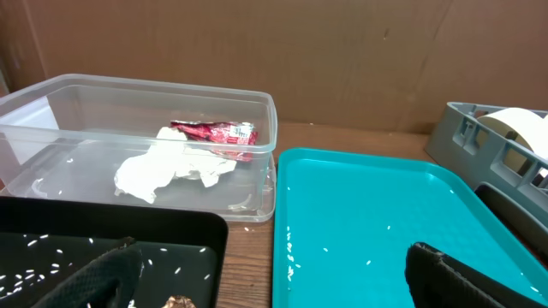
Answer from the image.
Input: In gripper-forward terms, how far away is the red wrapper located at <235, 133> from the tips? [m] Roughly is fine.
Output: 0.35 m ahead.
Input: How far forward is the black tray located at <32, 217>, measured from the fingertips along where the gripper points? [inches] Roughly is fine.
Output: Approx. 6 in.
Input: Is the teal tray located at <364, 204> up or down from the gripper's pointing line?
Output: For pointing at the teal tray located at <364, 204>, the required vertical shift in the gripper's frame is down.
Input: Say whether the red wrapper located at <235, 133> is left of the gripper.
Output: yes
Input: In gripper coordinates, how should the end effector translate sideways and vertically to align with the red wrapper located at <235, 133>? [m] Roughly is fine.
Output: The sideways and vertical offset from the gripper's axis to the red wrapper located at <235, 133> is 0.06 m to the left and 0.10 m down.
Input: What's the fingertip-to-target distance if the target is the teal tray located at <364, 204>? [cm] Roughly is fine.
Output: The fingertips are 32 cm from the teal tray located at <364, 204>.
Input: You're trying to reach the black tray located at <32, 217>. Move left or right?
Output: Left, I think.
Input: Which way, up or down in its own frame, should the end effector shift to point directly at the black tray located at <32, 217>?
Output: In the end effector's frame, pointing straight at the black tray located at <32, 217> requires the gripper to move down.
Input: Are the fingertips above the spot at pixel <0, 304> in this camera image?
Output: Yes.
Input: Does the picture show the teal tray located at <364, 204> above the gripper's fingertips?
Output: Yes.
